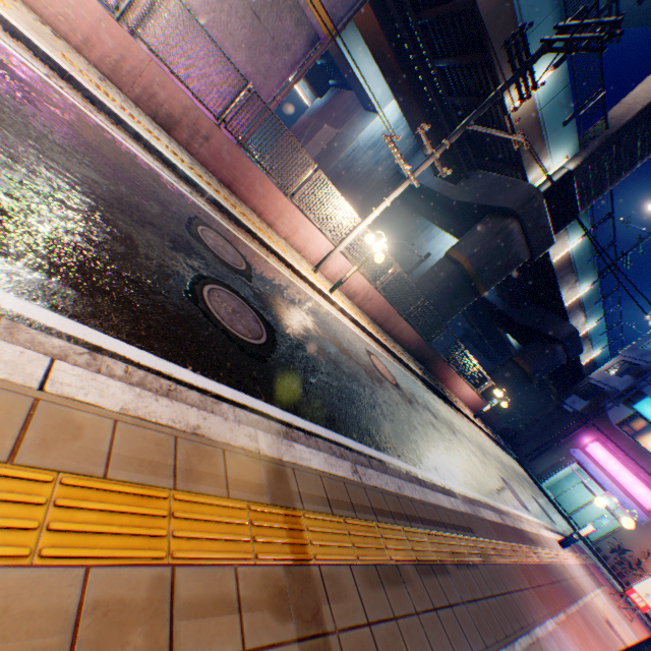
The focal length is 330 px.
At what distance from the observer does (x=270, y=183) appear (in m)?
9.27

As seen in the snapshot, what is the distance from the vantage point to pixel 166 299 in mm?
3264

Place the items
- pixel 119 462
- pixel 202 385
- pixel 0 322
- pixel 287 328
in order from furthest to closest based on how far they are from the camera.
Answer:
pixel 287 328 > pixel 202 385 > pixel 0 322 > pixel 119 462

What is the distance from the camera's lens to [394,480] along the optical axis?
3.92m

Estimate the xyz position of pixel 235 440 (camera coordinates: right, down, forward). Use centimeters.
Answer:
(-63, 81, 228)

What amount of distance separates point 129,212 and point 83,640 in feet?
13.5

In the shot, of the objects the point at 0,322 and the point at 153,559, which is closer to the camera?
the point at 153,559

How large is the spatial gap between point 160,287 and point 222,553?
8.47 ft

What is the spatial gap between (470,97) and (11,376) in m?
17.7

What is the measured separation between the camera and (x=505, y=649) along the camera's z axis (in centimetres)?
314

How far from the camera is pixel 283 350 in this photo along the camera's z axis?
468 cm

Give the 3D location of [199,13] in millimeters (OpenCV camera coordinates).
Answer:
(-3077, -7636, 7973)

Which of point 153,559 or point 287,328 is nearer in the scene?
point 153,559

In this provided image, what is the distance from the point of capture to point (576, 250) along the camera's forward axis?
19156 millimetres

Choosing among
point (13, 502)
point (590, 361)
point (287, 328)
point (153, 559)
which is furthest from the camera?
point (590, 361)

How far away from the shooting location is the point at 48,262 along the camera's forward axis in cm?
239

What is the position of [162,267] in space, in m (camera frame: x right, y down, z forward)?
(-1.84, -0.66, 3.66)

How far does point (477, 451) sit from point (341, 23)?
48.6 ft

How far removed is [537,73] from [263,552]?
17025 millimetres

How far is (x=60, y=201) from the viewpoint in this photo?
3041 millimetres

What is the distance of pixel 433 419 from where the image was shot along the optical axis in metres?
10.1

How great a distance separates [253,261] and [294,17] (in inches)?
277
